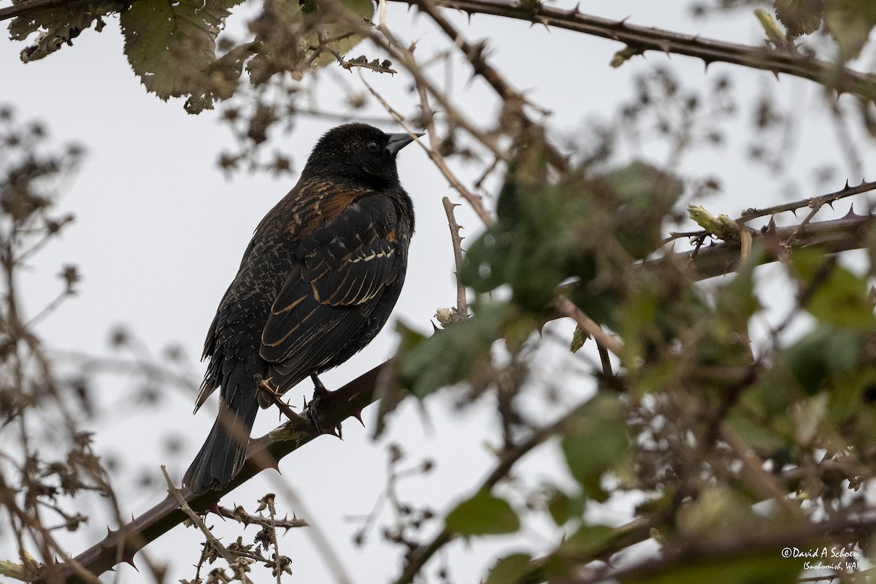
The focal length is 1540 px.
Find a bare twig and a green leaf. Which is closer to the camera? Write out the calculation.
Bare twig: at (456, 257), depth ≈ 81.4 cm
Green leaf: at (450, 350), depth ≈ 62.0 cm
Comparison: 62.0 < 81.4
Answer: green leaf
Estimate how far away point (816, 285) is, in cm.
59.2
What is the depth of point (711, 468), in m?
0.595
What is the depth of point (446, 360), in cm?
61.9
